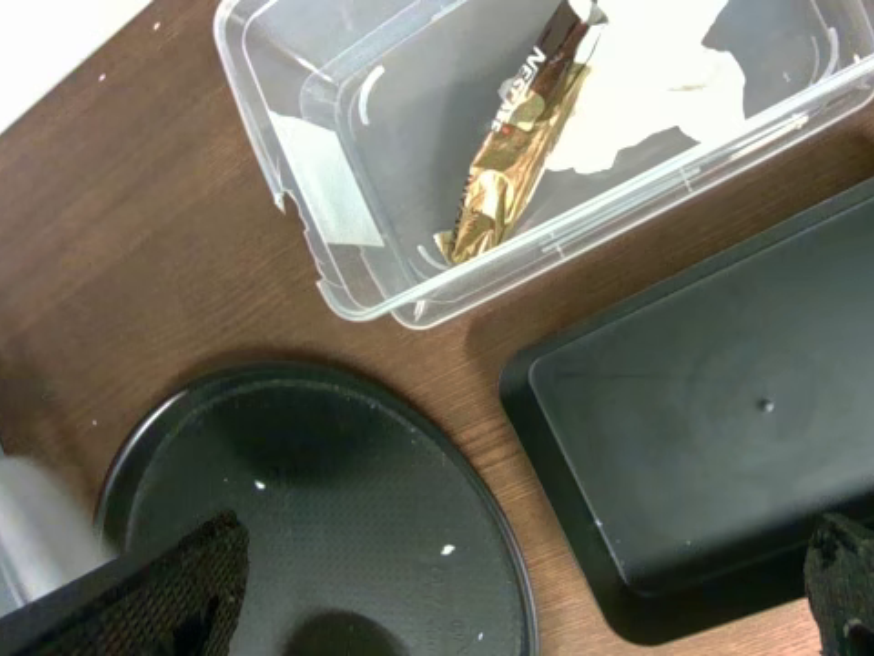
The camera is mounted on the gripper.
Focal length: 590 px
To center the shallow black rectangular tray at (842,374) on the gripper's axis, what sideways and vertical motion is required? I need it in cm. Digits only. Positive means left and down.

(-18.0, 9.3)

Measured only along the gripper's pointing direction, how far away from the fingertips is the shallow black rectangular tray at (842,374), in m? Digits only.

0.222

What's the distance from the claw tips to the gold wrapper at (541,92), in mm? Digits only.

258

